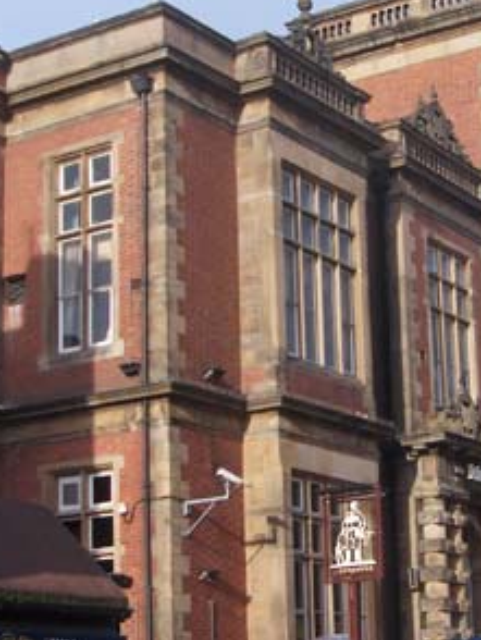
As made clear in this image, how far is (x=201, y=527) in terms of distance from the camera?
91.0 ft

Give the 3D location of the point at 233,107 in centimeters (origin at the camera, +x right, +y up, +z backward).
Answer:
(-12, 392, -3070)

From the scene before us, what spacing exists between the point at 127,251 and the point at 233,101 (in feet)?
12.7

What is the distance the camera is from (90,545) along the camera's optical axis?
28.1 meters

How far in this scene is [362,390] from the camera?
32130 millimetres

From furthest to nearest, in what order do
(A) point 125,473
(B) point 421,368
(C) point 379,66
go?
(C) point 379,66 > (B) point 421,368 > (A) point 125,473

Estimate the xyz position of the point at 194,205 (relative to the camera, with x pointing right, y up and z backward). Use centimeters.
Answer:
(-80, 201, -2921)

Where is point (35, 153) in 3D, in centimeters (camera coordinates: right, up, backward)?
(-376, 306, -3074)

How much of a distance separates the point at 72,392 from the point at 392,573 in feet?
26.0

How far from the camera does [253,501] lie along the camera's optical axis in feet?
95.2

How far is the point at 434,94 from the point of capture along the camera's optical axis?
3945 centimetres

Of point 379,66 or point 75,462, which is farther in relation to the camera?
point 379,66

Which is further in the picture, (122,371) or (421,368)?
(421,368)

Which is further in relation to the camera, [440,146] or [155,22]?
[440,146]

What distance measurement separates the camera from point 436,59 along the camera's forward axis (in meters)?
41.6

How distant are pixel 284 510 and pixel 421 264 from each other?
26.7ft

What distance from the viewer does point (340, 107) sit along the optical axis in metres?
32.9

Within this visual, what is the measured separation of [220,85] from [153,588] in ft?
30.4

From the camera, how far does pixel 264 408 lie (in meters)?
29.2

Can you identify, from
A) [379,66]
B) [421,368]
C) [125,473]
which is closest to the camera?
[125,473]

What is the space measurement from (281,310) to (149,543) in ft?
17.1

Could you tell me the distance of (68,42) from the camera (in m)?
30.6

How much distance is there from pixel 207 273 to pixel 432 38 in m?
14.7
